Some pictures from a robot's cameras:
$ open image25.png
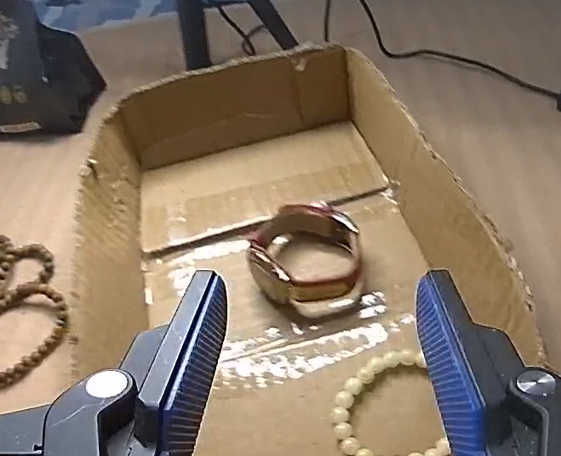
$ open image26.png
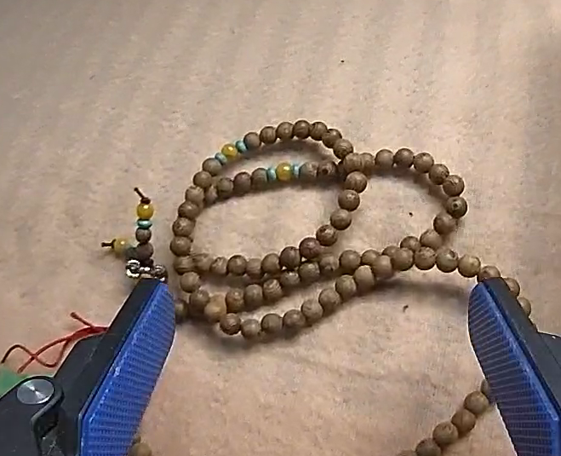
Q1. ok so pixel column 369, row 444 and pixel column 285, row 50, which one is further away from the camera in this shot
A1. pixel column 285, row 50

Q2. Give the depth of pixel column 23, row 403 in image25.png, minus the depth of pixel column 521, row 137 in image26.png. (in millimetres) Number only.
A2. 97

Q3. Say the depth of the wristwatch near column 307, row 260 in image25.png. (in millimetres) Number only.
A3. 290

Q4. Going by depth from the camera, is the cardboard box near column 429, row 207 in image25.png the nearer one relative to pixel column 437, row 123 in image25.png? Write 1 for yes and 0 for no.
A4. 1

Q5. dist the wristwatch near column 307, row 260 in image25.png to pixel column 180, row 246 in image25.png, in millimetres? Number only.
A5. 77

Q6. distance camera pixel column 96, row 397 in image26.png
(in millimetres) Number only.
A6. 82

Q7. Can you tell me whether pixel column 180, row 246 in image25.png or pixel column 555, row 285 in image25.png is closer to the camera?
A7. pixel column 555, row 285 in image25.png

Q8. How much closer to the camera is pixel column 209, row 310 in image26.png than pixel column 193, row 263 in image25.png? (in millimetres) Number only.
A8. 140

